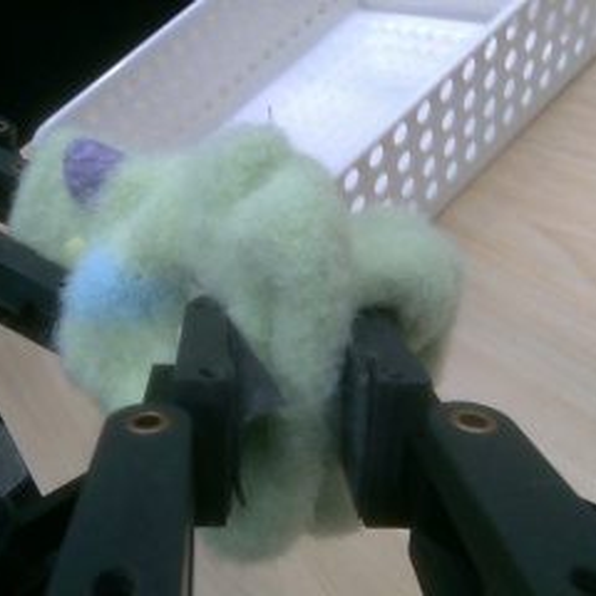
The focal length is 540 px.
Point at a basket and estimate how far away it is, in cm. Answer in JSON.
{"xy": [207, 78], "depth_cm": 38.4}
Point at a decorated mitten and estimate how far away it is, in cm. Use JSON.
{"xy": [219, 219], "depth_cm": 9.3}
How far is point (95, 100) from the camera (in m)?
0.347
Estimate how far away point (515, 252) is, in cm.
25.0
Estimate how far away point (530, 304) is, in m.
0.233
